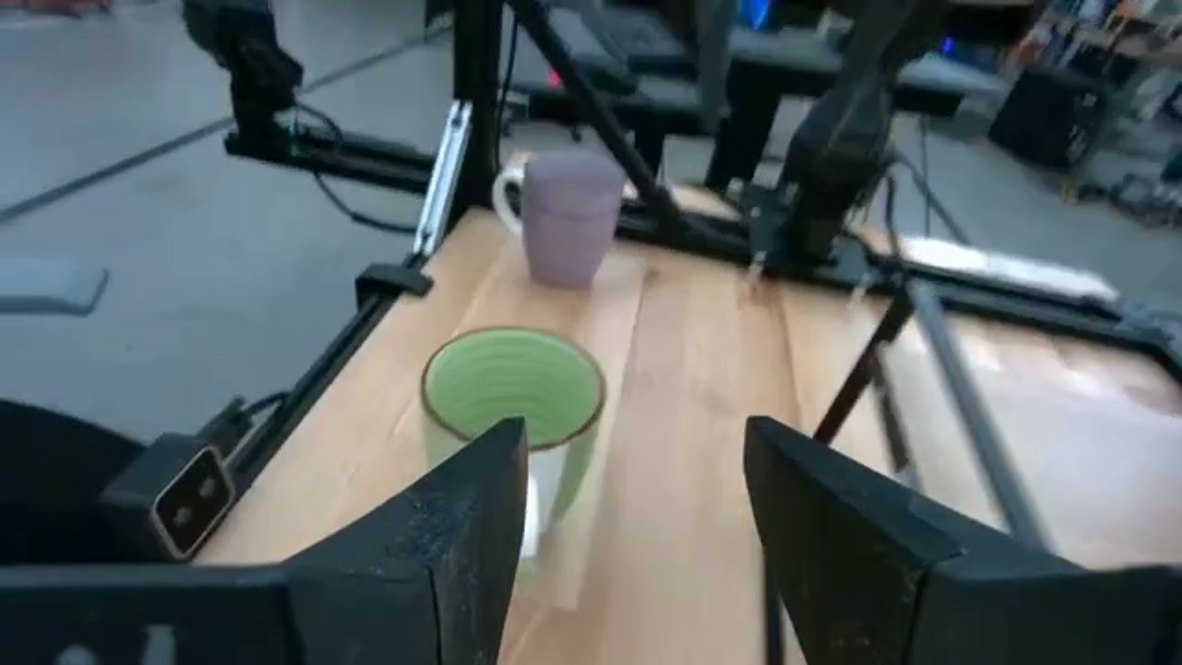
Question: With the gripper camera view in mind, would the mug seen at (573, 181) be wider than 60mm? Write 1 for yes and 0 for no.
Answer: 1

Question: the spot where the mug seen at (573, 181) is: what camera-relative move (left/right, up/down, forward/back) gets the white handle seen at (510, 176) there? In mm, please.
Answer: Right: 55mm, down: 11mm, back: 22mm.

